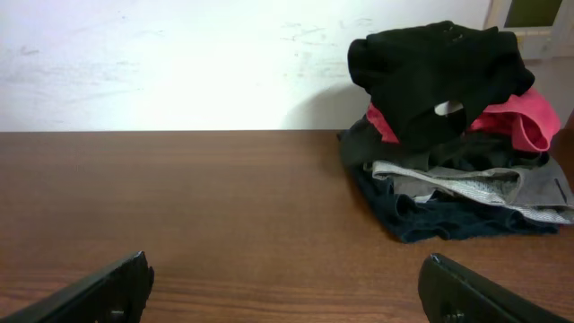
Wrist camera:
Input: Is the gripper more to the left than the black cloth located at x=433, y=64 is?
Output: Yes.
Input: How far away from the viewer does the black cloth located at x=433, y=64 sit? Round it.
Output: 33 centimeters or so.
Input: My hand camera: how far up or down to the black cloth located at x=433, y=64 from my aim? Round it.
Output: Offset is 3 centimeters up.
